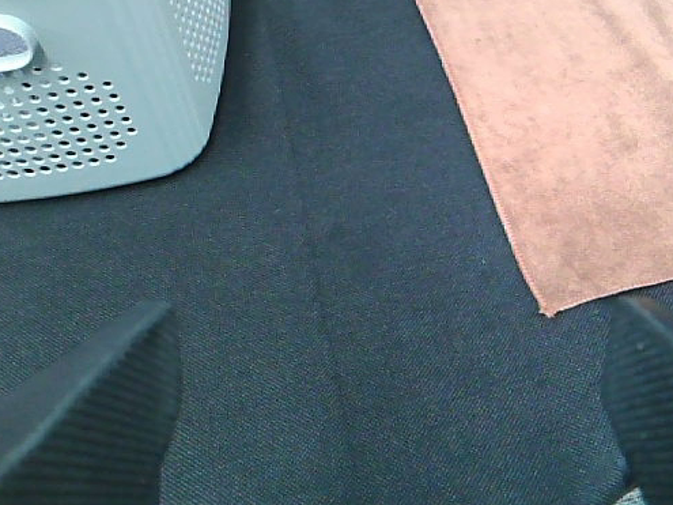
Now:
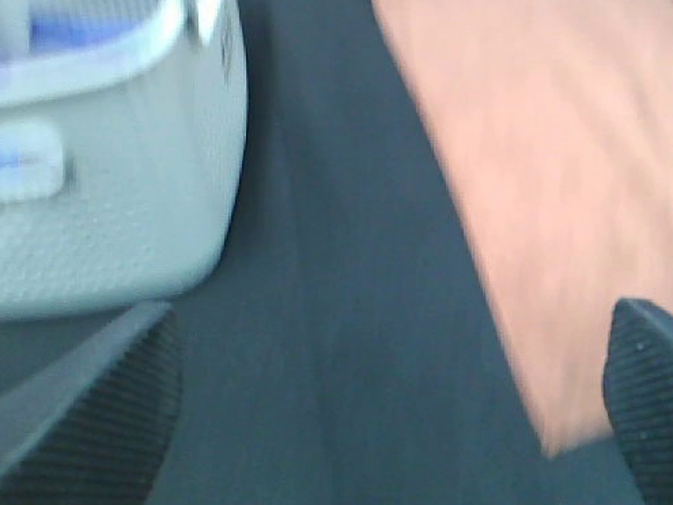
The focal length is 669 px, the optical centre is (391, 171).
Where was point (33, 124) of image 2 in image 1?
out of view
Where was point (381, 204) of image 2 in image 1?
[372, 93]
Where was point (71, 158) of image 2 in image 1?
[36, 30]
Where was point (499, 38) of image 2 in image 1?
out of view
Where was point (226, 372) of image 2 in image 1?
[215, 258]
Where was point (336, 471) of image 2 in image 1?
[329, 350]
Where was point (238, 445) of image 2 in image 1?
[230, 327]
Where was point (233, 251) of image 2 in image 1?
[219, 140]
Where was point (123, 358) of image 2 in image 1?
on the gripper
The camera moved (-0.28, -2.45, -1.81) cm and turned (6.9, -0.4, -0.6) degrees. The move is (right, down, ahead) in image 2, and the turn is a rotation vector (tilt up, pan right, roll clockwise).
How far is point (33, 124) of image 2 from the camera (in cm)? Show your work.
Match in image 1: out of view, so can't triangulate
Depth: about 34.8 cm
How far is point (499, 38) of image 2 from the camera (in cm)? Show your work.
Match in image 1: out of view, so can't triangulate
Depth: about 69.5 cm
